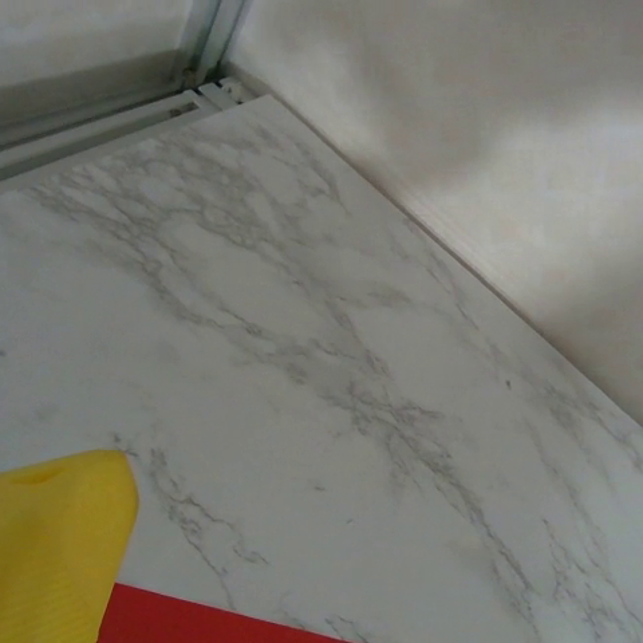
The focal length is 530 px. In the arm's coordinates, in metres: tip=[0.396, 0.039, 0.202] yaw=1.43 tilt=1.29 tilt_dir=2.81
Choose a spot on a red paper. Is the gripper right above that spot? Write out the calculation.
Red paper: at (139, 615)
Where the gripper would land: (144, 640)
Error right in the picture ~ -0.004 m
Error up in the picture ~ 0.008 m
Picture right, in the arm's axes = (cos(yaw), sin(yaw)) = (cos(1.43), sin(1.43)) = (0.140, 0.990)
Picture up, in the arm's axes = (-sin(yaw), cos(yaw)) = (-0.990, 0.140)
Move = error right * picture right + error up * picture up = -0.004 * (0.140, 0.990) + 0.008 * (-0.990, 0.140) = (-0.008, -0.003) m
Goal = tip + move = (0.396, 0.039) + (-0.008, -0.003) = (0.388, 0.036) m
Distance to move = sqrt((-0.008)**2 + (-0.003)**2) = 0.009 m
Lined up (within 0.02 m)? 0.009 < 0.02, so yes
